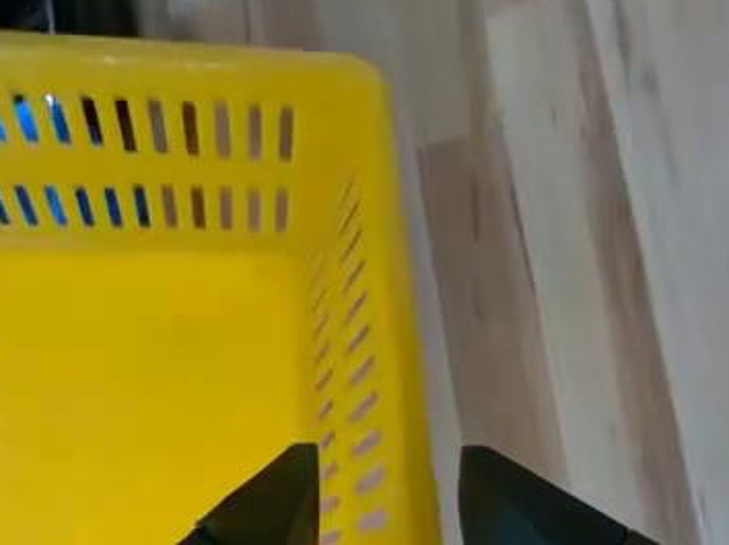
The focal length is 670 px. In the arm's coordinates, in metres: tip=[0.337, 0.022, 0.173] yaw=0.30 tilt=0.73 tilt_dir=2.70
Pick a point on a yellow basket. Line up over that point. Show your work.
Yellow basket: at (27, 334)
Spot straight below the gripper: (627, 456)
Error right in the picture ≈ -0.152 m
Error up in the picture ≈ 0.042 m
Picture right, in the arm's axes = (cos(yaw), sin(yaw)) = (cos(0.30), sin(0.30)) = (0.955, 0.296)
Picture up, in the arm's axes = (-sin(yaw), cos(yaw)) = (-0.296, 0.955)
Move = error right * picture right + error up * picture up = -0.152 * (0.955, 0.296) + 0.042 * (-0.296, 0.955) = (-0.158, -0.005) m
New position = tip + move = (0.337, 0.022) + (-0.158, -0.005) = (0.179, 0.017) m
Distance to move = sqrt((-0.158)^2 + (-0.005)^2) = 0.158 m
Lined up to begin with (within 0.02 m)? 0.158 >= 0.02, so no
